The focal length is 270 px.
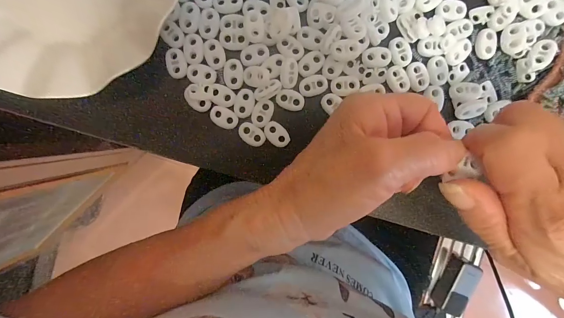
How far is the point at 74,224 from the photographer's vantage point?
0.920 meters

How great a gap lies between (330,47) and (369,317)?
0.210m

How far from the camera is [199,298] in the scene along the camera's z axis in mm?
185

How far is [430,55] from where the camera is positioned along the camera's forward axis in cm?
21.4

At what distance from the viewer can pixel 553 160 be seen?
129mm

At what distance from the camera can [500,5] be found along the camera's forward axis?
0.210 meters

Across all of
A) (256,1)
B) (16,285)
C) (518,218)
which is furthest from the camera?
(16,285)

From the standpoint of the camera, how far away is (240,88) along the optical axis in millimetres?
214

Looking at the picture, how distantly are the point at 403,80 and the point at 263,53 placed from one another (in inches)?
4.38

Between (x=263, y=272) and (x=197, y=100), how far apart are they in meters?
0.157

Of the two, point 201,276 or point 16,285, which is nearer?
point 201,276

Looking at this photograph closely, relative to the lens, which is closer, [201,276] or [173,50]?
[201,276]

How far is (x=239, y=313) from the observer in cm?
16.9

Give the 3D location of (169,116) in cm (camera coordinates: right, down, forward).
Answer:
(-8.8, -3.3, 21.3)

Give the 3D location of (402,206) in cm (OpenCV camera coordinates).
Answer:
(10.0, 3.9, 22.7)

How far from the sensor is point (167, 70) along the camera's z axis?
8.26 inches

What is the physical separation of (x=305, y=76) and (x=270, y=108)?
0.123 feet

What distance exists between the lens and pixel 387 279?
0.296 meters

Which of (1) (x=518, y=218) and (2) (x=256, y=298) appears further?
(2) (x=256, y=298)

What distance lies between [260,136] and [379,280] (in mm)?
205

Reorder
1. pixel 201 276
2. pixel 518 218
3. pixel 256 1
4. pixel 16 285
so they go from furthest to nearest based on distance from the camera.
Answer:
pixel 16 285, pixel 256 1, pixel 201 276, pixel 518 218

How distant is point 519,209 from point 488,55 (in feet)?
0.462

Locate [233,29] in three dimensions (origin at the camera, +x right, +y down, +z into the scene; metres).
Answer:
(-0.037, -0.099, 0.209)
